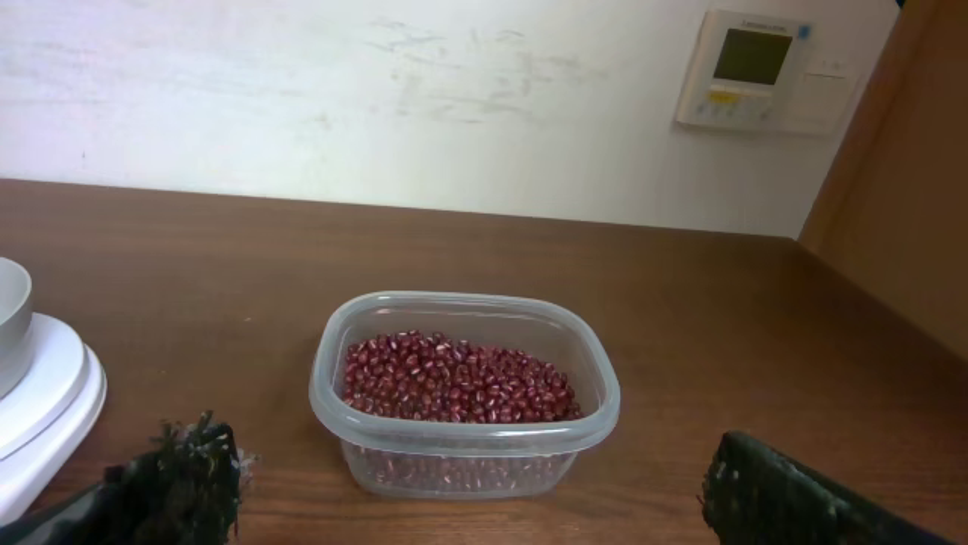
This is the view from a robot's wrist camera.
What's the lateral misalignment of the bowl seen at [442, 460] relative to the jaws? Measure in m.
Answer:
0.019 metres left
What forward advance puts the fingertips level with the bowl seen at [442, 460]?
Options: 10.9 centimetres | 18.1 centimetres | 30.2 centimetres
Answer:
10.9 centimetres
